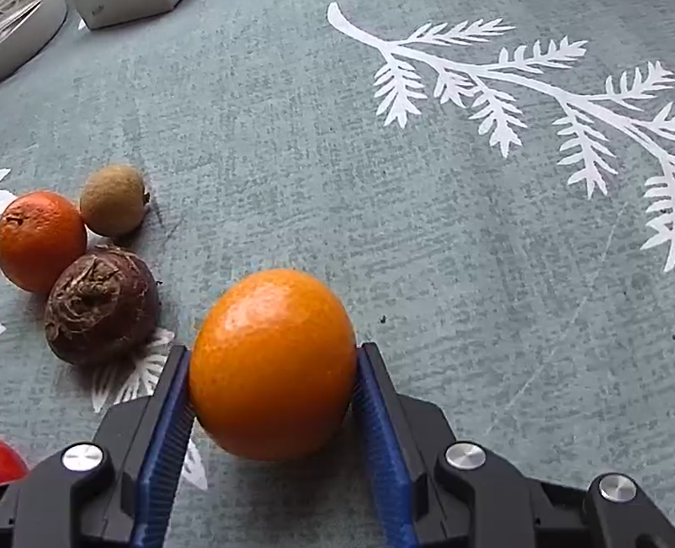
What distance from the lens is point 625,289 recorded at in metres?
0.13

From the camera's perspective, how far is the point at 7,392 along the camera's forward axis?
158 mm

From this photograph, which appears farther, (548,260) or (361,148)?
(361,148)

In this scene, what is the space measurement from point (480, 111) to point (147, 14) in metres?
0.28

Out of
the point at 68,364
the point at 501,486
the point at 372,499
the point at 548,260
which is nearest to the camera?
the point at 501,486

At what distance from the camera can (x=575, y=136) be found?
0.16 m

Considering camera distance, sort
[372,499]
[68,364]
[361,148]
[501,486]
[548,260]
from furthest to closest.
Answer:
[361,148] → [68,364] → [548,260] → [372,499] → [501,486]

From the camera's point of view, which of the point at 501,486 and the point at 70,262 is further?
the point at 70,262

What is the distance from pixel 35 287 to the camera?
0.567 ft

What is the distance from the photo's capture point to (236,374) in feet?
0.33

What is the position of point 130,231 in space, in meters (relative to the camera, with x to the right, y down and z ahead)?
(-0.079, -0.016, 0.187)

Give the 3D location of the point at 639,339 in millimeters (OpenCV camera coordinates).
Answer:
(78, 18, 117)

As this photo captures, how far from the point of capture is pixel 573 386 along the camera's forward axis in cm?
11.6

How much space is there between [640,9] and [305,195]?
0.18 meters

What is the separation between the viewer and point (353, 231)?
6.39 inches

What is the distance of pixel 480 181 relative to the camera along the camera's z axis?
0.16 m

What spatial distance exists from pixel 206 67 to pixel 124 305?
5.98 inches

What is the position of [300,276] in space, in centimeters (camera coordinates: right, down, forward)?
(-0.8, 0.1, 11.7)

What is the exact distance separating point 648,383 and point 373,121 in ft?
0.44

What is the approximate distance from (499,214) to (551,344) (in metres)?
0.04

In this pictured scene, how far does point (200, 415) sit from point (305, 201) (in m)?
0.09

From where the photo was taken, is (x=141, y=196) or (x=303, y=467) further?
(x=141, y=196)

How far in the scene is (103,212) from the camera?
0.586ft
